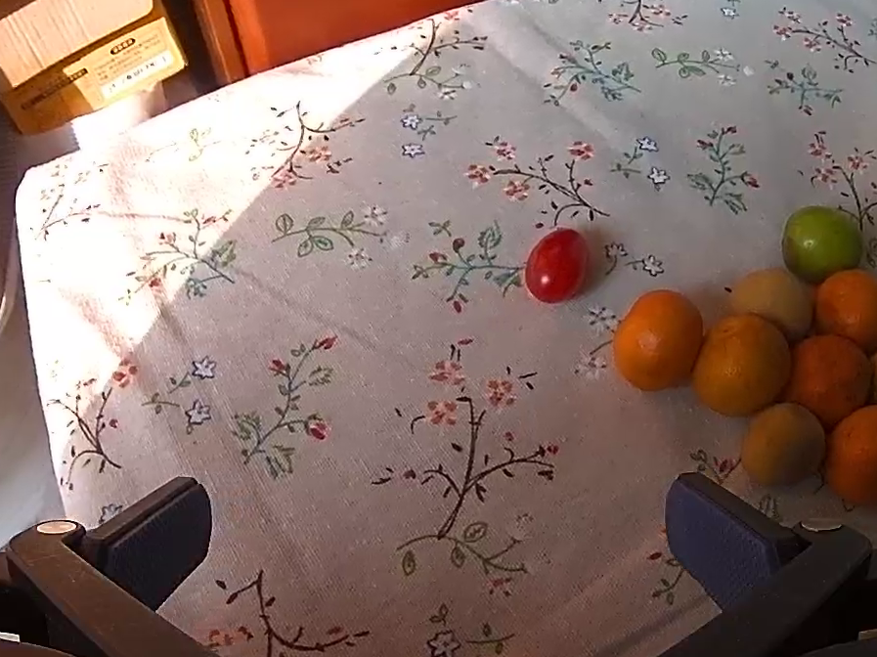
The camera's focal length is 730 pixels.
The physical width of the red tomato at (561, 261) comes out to twenty-three millimetres.
